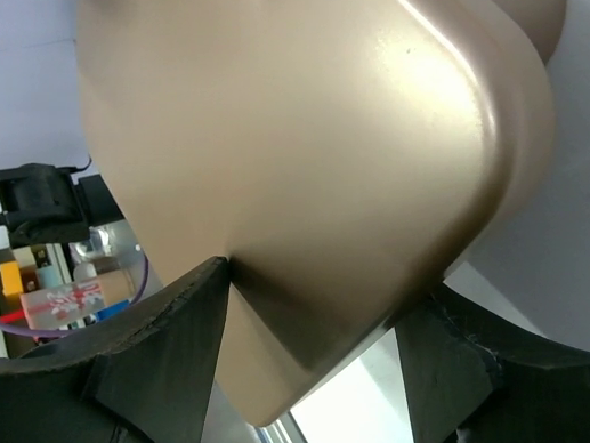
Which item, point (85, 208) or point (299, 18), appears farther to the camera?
point (85, 208)

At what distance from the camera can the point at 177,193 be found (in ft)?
0.55

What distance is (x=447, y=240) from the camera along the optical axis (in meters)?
0.08

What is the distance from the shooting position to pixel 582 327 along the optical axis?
0.12 meters

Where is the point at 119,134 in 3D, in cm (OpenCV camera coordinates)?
(-7.7, -3.8, 20.1)

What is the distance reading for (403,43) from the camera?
7.2 cm

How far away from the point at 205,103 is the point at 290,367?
82mm

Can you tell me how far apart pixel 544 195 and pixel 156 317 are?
101 millimetres

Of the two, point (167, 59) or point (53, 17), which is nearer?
point (167, 59)

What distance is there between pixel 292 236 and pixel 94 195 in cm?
48.7

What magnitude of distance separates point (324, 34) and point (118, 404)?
7.3 cm

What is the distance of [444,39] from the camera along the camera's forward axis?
0.223 ft

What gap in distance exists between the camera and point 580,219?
0.357 feet

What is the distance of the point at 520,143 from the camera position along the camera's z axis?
6.8 centimetres

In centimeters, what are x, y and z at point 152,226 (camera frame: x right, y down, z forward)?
(-6.2, 0.2, 20.2)

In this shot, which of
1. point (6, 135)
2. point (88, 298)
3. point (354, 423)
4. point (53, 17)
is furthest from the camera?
point (88, 298)

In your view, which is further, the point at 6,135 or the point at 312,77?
the point at 6,135

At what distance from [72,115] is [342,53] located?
0.81 metres

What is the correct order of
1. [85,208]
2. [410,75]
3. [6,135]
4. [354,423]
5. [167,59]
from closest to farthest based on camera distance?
[410,75] → [167,59] → [354,423] → [85,208] → [6,135]

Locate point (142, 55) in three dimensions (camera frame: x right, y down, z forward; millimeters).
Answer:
(-52, -56, 153)

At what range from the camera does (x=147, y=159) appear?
18.2 cm

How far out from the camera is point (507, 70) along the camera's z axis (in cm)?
6.7
